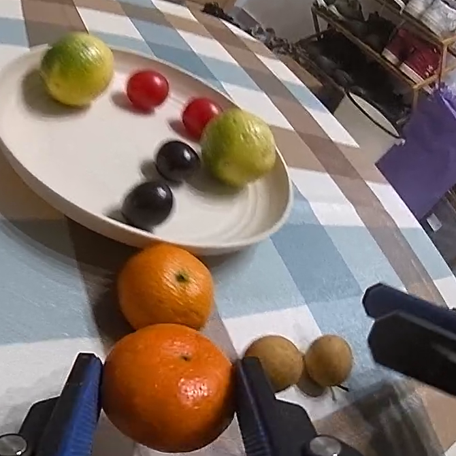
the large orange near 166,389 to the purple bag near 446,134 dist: 144.6cm
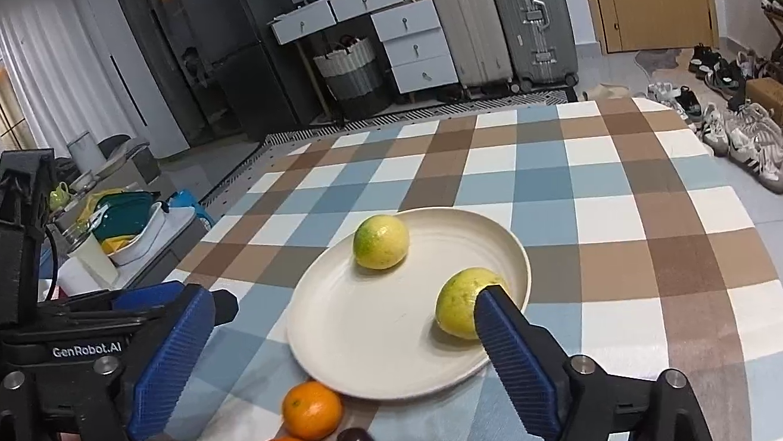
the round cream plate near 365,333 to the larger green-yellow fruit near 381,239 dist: 8.1cm
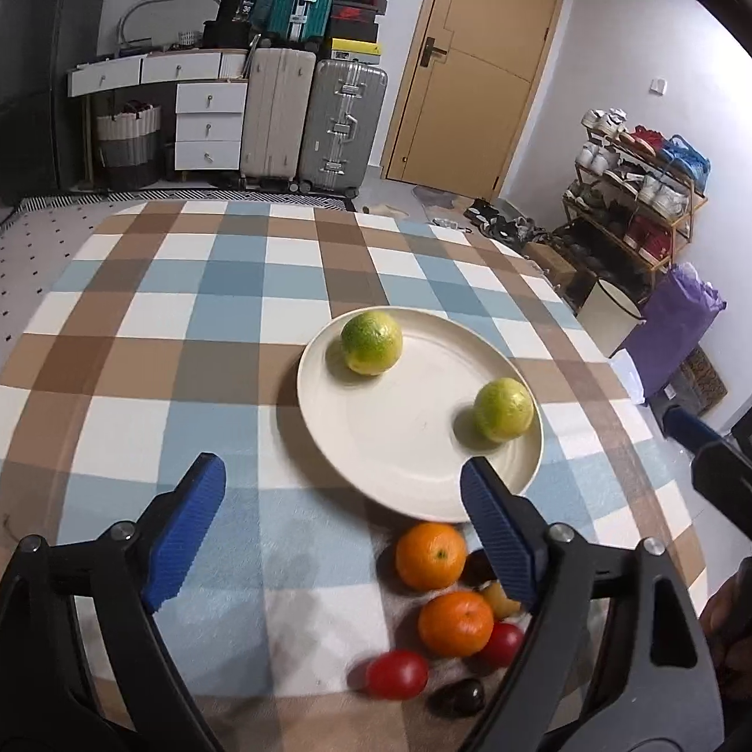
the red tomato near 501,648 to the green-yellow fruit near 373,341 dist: 22.3cm
